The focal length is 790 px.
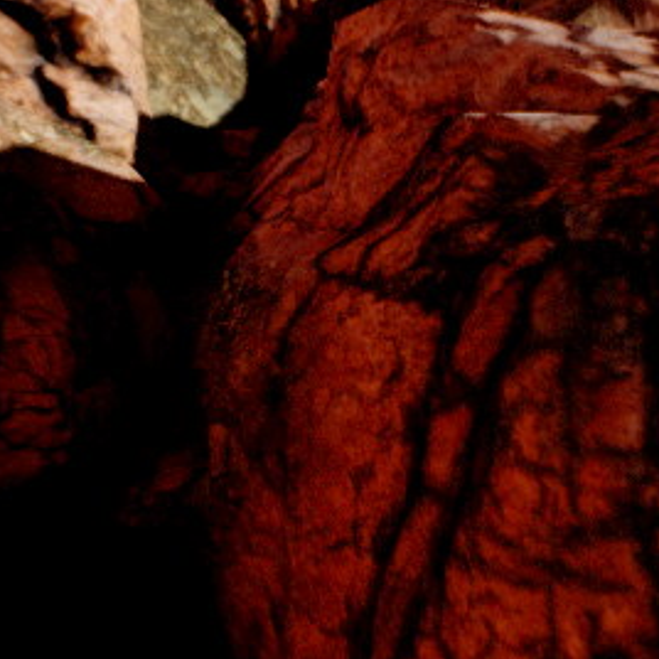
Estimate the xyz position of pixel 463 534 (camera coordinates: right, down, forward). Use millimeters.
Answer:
(1341, 2019, 7630)

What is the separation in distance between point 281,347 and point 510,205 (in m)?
3.90

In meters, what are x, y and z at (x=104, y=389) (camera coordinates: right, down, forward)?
(-3.63, 1.00, 13.38)

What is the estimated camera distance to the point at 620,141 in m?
8.72

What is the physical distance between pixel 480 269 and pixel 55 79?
13.4m

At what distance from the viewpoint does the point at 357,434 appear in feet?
30.5

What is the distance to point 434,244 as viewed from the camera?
8.97 metres

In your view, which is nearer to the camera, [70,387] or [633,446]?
[633,446]

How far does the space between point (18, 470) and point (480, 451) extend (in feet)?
26.1

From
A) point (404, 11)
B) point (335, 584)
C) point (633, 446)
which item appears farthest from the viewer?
point (404, 11)

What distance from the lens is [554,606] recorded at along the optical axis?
656 cm

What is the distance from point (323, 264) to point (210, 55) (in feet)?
50.1

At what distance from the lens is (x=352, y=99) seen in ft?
42.2

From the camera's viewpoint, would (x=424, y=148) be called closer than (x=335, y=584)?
No

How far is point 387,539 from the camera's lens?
28.0ft

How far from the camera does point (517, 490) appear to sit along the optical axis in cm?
691

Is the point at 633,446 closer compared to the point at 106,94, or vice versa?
the point at 633,446

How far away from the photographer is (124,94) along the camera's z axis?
18558mm

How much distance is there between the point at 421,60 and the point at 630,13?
11267 mm

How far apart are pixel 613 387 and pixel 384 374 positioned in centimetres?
315

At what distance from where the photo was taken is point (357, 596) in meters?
8.95

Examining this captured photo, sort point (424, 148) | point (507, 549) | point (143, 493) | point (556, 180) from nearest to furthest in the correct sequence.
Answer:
1. point (507, 549)
2. point (556, 180)
3. point (424, 148)
4. point (143, 493)

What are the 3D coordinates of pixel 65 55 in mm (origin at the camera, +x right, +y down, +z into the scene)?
(-5793, -6106, 18224)
